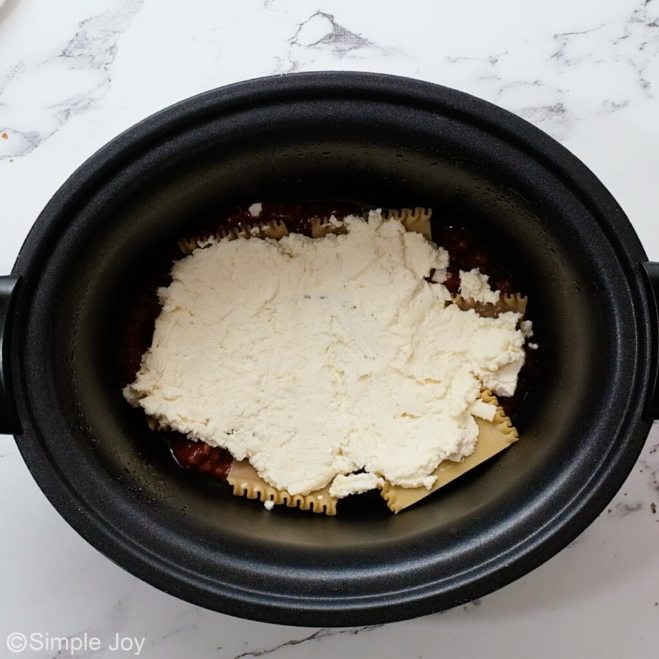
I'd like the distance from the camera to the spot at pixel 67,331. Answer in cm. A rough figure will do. 59 cm
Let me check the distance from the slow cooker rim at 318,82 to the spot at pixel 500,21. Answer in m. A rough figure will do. 0.16 m
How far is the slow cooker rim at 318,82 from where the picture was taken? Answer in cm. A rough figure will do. 57 cm
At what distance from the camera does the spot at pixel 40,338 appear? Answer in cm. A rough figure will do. 56 cm
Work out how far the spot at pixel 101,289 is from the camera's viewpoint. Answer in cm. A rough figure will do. 62 cm
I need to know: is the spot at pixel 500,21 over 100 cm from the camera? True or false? false
